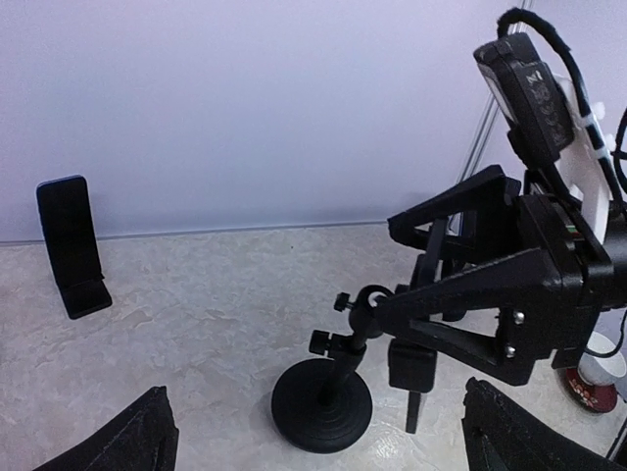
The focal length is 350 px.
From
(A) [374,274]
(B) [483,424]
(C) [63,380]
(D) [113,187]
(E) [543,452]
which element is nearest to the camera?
(E) [543,452]

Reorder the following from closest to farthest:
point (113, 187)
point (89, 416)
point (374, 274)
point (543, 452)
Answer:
1. point (543, 452)
2. point (89, 416)
3. point (113, 187)
4. point (374, 274)

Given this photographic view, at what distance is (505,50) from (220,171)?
1.843ft

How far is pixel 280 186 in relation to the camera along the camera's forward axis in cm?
68.5

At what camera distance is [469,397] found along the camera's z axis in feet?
0.296

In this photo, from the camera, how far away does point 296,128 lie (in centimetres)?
62.6

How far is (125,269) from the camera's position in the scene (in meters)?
0.493

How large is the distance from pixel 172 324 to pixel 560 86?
1.559ft

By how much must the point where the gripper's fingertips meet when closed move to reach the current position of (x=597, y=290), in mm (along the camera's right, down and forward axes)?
(106, -30, 5)

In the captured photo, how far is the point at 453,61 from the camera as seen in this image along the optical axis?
2.233ft

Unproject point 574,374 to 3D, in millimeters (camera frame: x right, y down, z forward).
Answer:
(491, 260, 488)

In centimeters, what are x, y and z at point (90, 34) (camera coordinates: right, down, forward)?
(-33.1, -29.7, 37.6)

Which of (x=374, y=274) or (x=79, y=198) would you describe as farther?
(x=374, y=274)

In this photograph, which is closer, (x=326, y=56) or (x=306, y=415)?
(x=306, y=415)

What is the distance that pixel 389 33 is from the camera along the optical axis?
0.585 m

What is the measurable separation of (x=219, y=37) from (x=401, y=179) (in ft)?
1.736

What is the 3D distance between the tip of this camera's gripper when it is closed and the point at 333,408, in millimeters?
289

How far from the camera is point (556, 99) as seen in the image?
10.2cm

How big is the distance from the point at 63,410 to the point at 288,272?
413 millimetres

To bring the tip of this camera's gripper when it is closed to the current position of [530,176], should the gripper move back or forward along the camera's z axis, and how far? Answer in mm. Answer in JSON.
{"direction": "forward", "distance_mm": 76}

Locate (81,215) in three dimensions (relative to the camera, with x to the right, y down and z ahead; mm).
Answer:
(-302, -27, 379)

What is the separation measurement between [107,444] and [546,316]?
0.145m

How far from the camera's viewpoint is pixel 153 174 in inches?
21.75

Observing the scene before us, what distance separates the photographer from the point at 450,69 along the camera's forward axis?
688 millimetres

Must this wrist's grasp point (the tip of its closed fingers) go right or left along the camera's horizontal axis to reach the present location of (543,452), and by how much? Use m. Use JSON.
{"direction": "right", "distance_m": 0.047}

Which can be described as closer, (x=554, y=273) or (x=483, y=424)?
(x=483, y=424)

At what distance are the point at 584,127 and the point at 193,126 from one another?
554 millimetres
